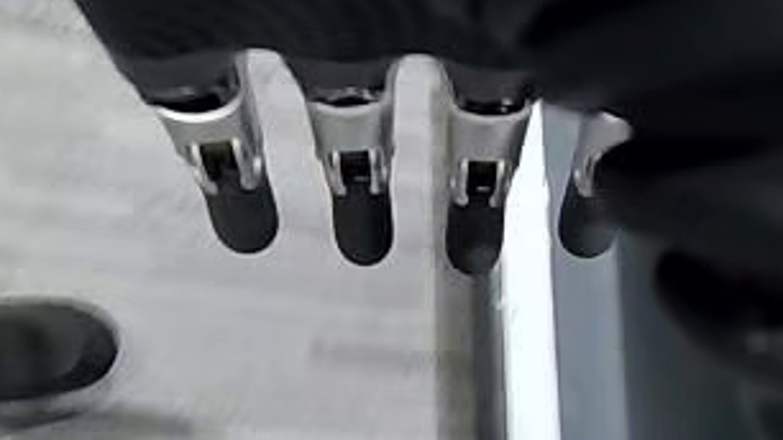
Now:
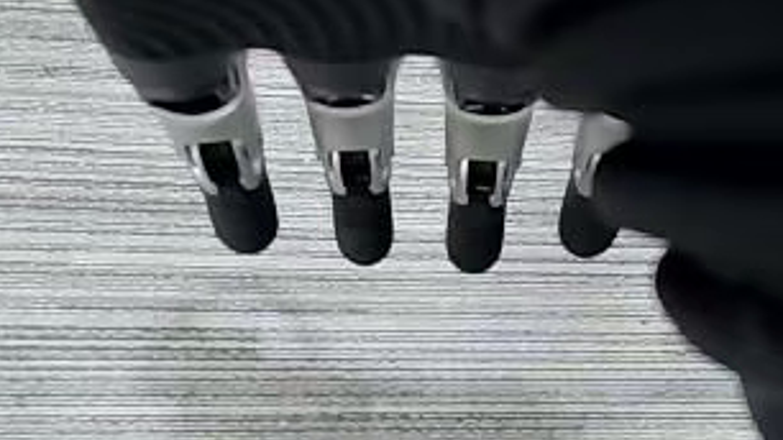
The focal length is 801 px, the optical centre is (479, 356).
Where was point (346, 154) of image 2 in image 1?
on the gripper
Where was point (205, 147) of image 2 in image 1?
on the gripper
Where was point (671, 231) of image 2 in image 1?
on the gripper
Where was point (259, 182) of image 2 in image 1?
on the gripper
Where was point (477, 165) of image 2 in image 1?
on the gripper
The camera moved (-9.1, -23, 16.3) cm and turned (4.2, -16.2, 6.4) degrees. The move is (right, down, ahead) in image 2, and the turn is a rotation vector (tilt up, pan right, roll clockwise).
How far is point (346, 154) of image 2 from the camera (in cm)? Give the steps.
Same point in image 1: it moves with the camera, so can't triangulate
Depth ≈ 17.4 cm
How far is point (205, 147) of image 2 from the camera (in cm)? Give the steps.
Same point in image 1: it moves with the camera, so can't triangulate
Depth ≈ 16.9 cm
